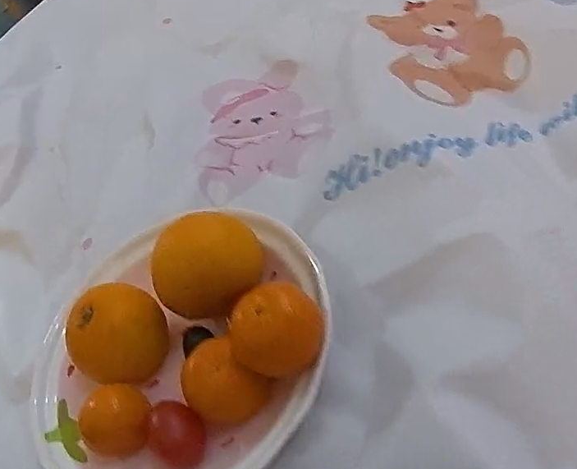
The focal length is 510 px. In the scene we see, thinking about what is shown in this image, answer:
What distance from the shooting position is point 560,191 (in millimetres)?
242

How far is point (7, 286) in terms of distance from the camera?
386 millimetres

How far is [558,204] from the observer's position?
23.8 cm

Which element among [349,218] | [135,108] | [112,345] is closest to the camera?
[112,345]

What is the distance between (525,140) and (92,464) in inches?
12.42

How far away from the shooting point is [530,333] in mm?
202

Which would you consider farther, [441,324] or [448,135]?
[448,135]

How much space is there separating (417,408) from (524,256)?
0.292ft

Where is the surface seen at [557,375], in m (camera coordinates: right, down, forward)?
(0.116, 0.051, 0.187)

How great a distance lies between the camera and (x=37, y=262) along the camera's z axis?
0.395 meters

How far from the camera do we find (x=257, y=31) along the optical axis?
0.464 meters

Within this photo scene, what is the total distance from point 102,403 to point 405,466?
0.520 feet

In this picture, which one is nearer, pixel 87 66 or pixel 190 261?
pixel 190 261

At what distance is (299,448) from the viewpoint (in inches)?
8.75

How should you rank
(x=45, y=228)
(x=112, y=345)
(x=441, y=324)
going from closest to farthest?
(x=441, y=324)
(x=112, y=345)
(x=45, y=228)

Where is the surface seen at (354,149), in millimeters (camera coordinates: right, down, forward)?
(41, -54, 309)

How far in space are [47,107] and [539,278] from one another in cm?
54.2

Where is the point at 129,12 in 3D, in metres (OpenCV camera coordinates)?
(-0.194, -0.307, 0.611)

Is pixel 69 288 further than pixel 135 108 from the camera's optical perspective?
No

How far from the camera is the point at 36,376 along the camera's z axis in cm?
29.4

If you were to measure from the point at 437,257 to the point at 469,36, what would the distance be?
19.8 cm

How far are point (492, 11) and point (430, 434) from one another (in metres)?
0.316

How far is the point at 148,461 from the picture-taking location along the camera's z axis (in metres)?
0.247
